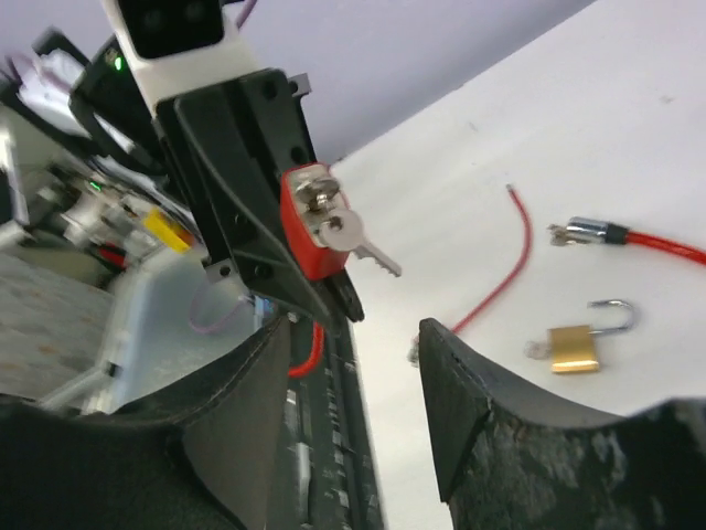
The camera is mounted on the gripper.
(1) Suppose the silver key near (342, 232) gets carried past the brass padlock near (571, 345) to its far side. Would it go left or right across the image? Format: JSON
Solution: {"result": "right"}
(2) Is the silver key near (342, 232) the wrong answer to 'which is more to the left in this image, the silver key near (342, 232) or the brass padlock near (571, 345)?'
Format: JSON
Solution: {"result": "no"}
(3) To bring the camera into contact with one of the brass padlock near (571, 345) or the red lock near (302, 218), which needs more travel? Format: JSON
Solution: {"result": "the brass padlock"}
